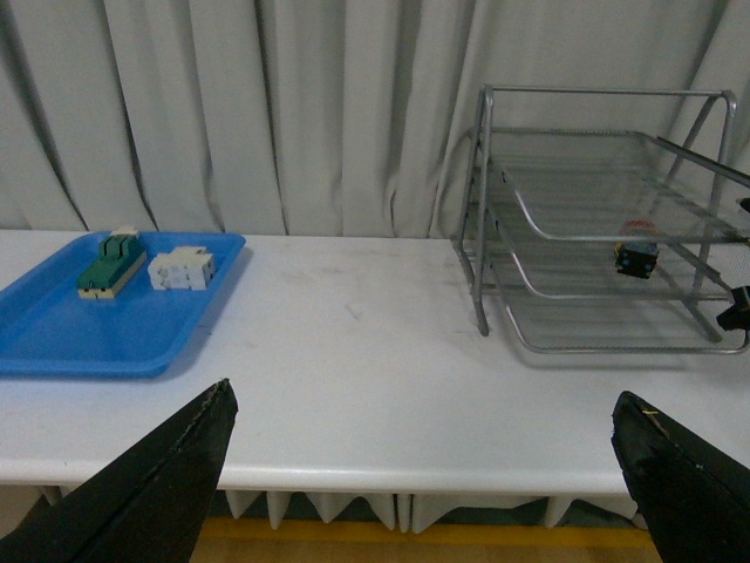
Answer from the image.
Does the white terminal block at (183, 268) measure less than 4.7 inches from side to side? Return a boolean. True
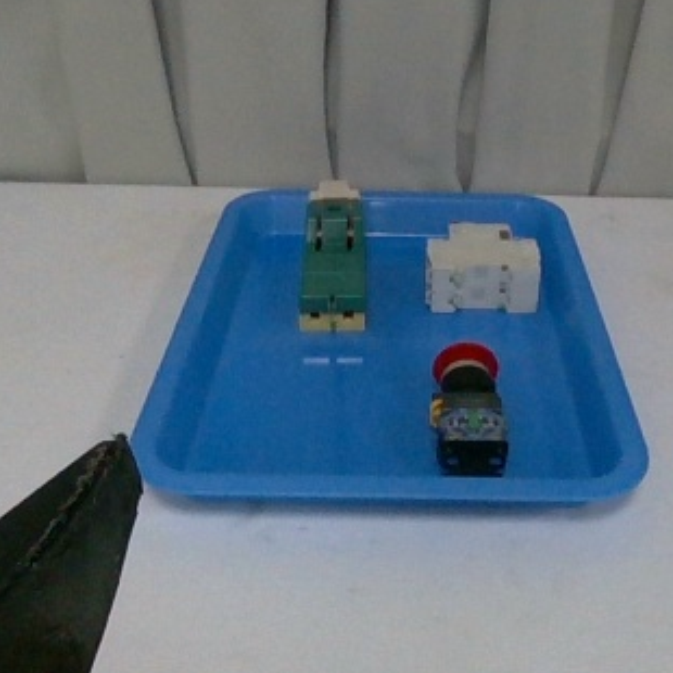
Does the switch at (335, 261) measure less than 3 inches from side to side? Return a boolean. True
